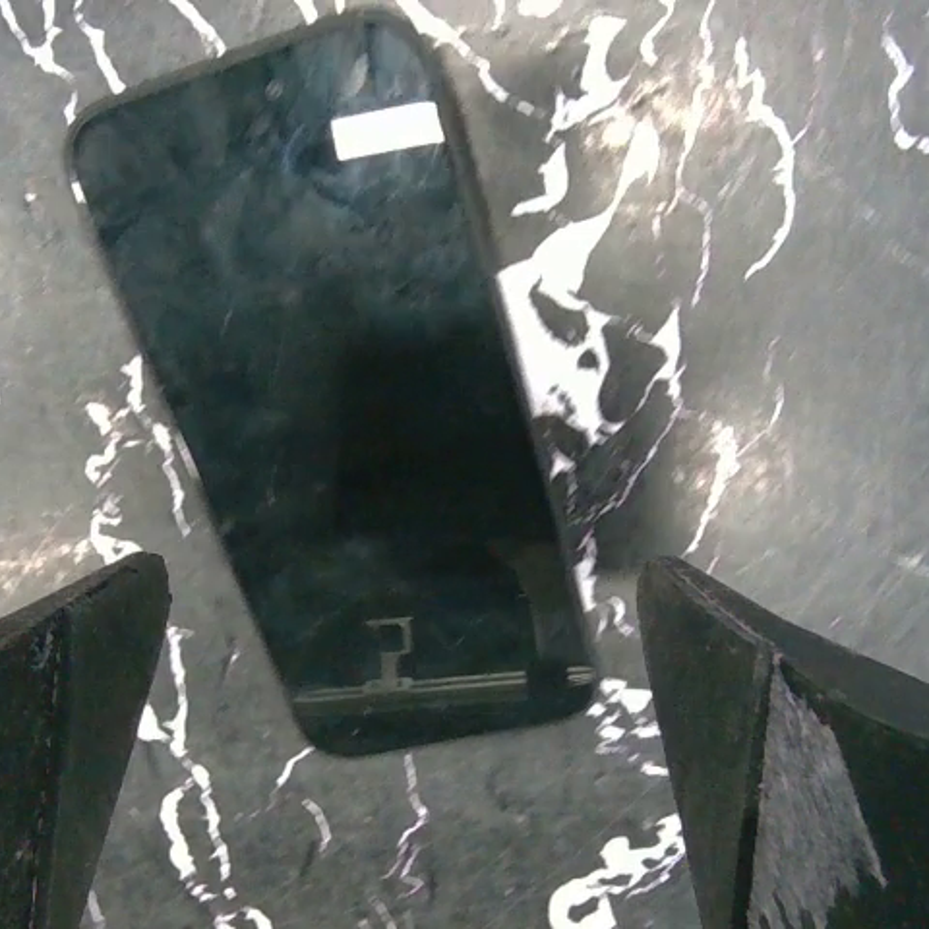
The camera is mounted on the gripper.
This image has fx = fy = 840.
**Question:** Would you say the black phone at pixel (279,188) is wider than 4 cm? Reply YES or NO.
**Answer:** YES.

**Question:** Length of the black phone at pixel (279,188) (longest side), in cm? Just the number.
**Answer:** 14.9

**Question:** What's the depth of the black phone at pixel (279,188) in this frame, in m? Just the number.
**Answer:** 0.153

